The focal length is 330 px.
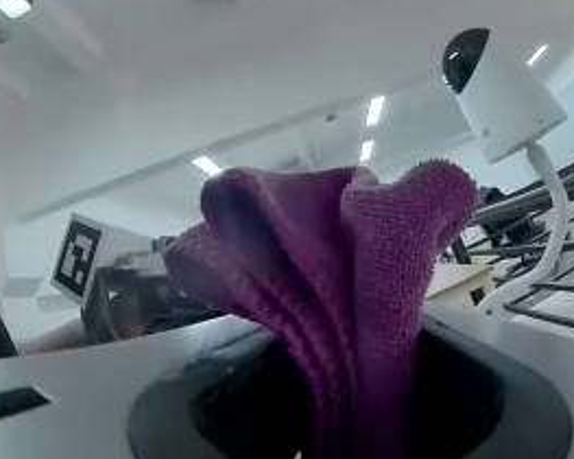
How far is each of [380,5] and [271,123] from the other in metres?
1.514

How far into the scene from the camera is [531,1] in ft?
7.311

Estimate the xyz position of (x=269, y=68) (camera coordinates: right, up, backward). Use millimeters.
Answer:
(-186, 1329, -2572)

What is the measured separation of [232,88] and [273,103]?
39.0cm

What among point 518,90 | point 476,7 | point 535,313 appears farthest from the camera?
point 476,7

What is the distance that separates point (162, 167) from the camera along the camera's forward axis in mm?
2761

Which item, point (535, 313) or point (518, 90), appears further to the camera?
point (535, 313)

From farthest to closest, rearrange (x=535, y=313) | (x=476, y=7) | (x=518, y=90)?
(x=476, y=7)
(x=535, y=313)
(x=518, y=90)

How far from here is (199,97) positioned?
2.646m

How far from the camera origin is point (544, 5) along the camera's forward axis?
86.79 inches

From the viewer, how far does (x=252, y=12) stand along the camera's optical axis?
2.580 meters

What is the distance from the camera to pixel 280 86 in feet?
8.408

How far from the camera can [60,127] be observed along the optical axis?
2.820 meters

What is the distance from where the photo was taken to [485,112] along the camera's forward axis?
0.218 m

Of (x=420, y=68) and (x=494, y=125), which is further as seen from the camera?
(x=420, y=68)

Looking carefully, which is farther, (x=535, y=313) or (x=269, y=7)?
(x=269, y=7)

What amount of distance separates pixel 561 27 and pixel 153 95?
4106 mm

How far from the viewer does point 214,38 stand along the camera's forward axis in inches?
103.38

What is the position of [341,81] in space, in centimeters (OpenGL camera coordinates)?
(42.8, 120.9, -250.5)

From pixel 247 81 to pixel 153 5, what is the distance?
1109mm

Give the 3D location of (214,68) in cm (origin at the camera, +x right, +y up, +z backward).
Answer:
(-66.5, 133.8, -262.8)

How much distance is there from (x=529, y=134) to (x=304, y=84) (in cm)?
260.3

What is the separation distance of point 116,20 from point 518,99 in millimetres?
3283
